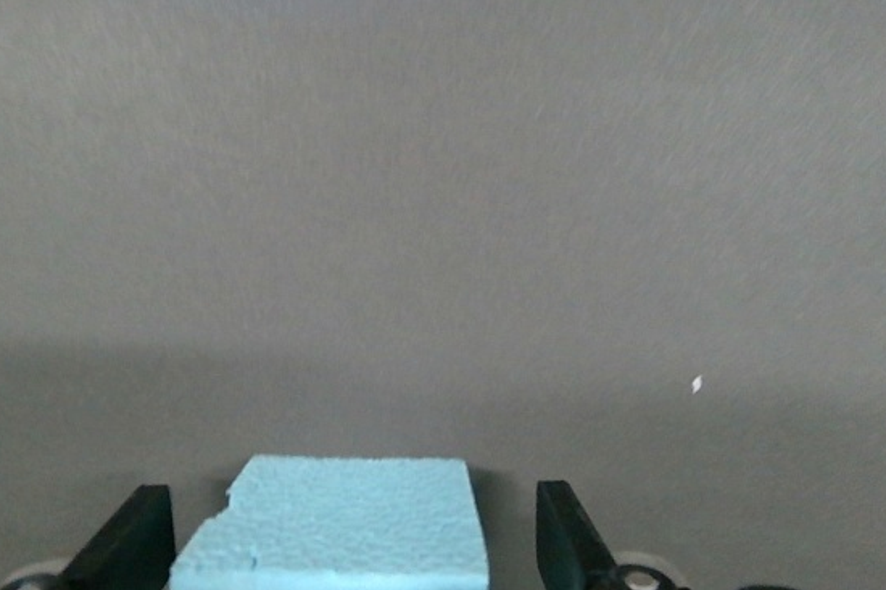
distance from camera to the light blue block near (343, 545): 12 centimeters
